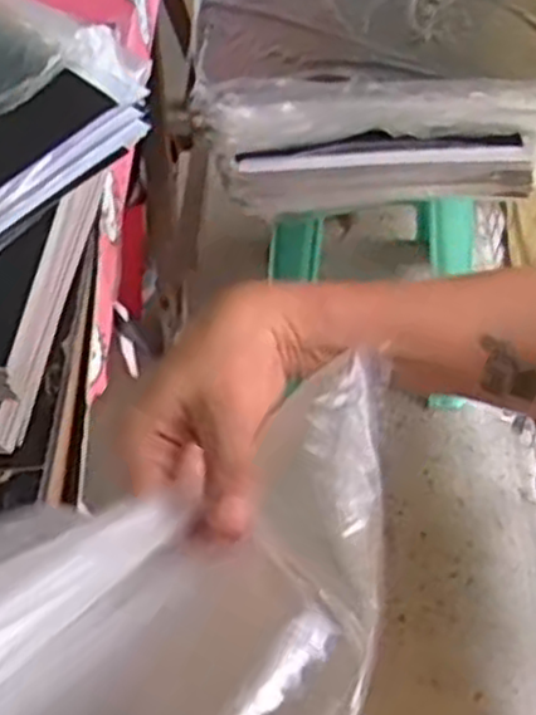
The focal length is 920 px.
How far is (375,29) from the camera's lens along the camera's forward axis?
4.419 feet

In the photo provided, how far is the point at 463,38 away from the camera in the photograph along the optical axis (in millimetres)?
1322

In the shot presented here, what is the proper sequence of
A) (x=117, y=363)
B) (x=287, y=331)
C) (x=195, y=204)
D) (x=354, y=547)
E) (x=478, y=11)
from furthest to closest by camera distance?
(x=195, y=204) → (x=478, y=11) → (x=117, y=363) → (x=287, y=331) → (x=354, y=547)

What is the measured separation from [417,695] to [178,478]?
1229mm

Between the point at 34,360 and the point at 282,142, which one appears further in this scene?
the point at 282,142

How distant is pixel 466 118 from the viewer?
1.250 metres

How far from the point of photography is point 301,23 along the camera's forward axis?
1349 mm

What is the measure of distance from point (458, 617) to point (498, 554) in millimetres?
153

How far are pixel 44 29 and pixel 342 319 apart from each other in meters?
0.418

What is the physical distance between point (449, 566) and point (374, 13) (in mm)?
944

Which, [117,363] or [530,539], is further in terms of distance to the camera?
[530,539]

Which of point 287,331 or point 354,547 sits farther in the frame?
point 287,331

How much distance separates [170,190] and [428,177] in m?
0.703

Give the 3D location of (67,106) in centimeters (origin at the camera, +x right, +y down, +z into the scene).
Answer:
(-16.8, -21.2, 76.2)

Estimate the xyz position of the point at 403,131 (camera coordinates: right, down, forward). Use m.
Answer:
(0.188, -0.314, 1.254)

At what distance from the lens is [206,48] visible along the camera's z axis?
51.15 inches

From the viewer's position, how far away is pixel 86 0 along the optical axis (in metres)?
1.112

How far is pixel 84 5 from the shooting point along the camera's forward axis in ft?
3.638

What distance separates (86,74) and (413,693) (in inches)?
45.40

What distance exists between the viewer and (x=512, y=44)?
1.342m

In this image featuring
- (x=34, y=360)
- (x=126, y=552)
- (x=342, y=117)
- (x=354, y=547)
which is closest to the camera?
(x=354, y=547)

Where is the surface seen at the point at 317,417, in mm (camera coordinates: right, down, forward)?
(18, 22, 340)

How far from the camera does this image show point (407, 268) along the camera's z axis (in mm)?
2182
